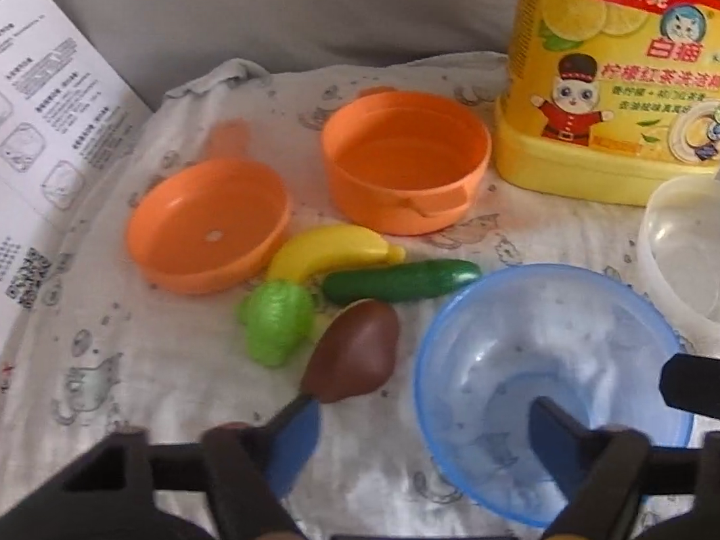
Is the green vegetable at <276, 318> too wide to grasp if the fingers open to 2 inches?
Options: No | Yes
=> No
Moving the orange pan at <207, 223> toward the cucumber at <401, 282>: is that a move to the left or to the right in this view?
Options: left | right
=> right
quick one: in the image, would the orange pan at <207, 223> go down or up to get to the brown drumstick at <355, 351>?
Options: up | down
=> down
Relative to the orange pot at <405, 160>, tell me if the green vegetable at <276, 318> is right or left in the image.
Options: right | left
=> left
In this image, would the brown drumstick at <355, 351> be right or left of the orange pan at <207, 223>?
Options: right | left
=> right
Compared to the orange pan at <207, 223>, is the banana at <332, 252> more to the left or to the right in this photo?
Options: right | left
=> right
